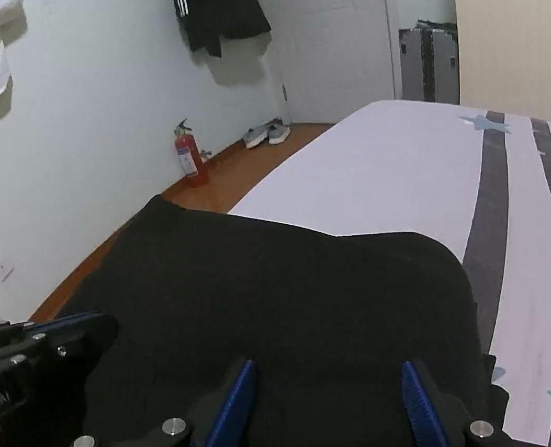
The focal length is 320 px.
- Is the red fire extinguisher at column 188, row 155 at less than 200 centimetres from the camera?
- Yes
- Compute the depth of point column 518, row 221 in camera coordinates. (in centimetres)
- 29 centimetres
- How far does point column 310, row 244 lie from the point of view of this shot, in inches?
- 8 inches
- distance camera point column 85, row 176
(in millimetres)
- 1338 millimetres
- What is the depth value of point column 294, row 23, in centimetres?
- 187 centimetres
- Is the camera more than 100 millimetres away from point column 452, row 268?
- Yes
